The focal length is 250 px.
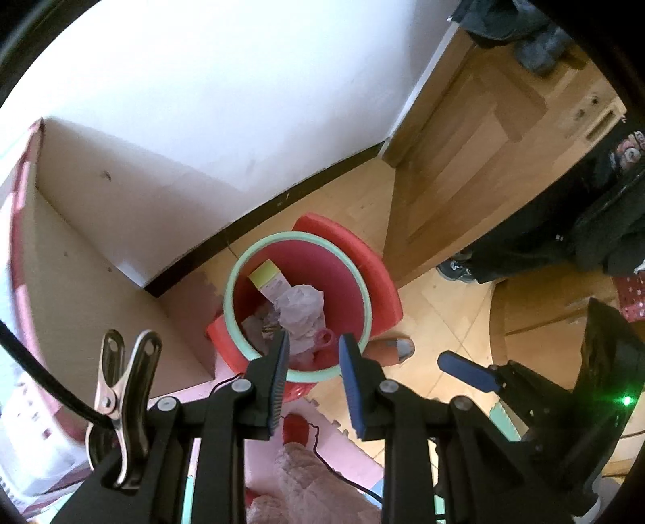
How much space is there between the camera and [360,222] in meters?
1.030

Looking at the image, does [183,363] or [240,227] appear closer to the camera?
[183,363]

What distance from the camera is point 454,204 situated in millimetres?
566

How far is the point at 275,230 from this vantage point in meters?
0.934

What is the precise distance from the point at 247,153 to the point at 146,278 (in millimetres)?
476

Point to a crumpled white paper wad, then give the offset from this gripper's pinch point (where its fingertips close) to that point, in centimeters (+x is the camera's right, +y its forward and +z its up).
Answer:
(302, 306), offset (-1.7, 32.7, -2.4)

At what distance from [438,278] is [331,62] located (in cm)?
94.8

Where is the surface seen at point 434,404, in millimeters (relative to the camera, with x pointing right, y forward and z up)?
(43, 71, -45)

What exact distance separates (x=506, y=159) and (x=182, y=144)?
683 mm

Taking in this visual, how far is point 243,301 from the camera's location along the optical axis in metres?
0.453

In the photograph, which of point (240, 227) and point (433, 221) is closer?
point (433, 221)

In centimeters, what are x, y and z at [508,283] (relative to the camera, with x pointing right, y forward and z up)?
(99.1, 96.2, -4.1)

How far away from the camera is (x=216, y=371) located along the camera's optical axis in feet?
2.355

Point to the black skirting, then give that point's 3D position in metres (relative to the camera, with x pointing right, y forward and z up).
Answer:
(282, 206), at (-0.116, 0.950, 0.274)

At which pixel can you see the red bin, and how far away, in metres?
(351, 282), 0.440 metres

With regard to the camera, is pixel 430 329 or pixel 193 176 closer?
pixel 193 176

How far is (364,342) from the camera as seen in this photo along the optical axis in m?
0.366

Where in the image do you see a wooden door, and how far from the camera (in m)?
[464,169], 0.546 m

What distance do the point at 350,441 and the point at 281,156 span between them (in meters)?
0.969

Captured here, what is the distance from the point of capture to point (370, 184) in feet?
3.700

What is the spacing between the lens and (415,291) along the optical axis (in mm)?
966
